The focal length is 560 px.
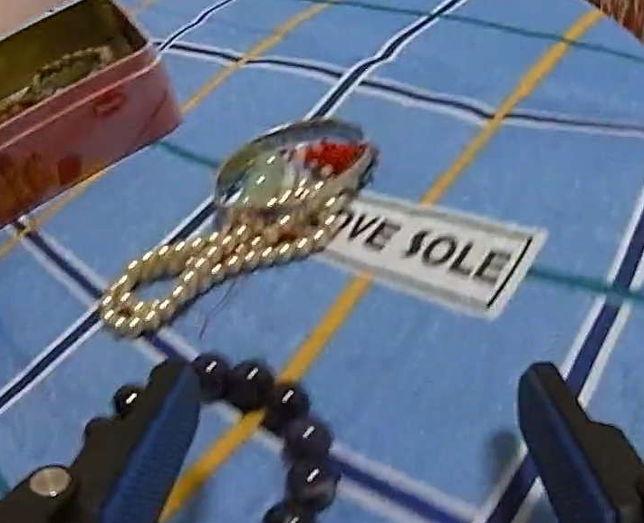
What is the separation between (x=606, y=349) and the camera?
0.137 metres

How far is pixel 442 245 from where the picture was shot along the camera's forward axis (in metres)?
0.186

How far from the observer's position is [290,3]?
0.346m

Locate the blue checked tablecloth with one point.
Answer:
(459, 43)

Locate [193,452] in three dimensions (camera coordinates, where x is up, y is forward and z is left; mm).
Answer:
(-57, 157, 39)

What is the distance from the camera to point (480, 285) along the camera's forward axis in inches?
6.68

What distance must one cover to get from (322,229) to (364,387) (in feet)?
0.221

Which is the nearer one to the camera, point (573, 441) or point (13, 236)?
point (573, 441)

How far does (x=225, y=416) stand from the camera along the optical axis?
16.3cm

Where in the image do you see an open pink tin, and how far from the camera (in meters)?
(24,170), 0.244 meters

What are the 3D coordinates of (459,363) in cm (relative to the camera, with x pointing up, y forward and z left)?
(-2.9, 15.4, -3.9)

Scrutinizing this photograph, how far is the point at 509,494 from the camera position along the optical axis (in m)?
0.121

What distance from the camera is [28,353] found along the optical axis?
19.2 centimetres

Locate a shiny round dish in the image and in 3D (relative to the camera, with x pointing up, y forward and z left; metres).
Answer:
(296, 170), at (0.037, 0.227, 0.011)

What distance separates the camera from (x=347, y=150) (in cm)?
22.4

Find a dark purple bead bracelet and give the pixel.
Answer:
[301,479]

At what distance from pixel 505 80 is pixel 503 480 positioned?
0.609 feet

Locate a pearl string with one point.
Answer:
(178, 279)

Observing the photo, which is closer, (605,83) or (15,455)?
(15,455)

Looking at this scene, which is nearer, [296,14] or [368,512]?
[368,512]

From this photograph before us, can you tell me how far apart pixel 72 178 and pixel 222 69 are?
0.356ft

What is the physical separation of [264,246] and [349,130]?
0.070 meters
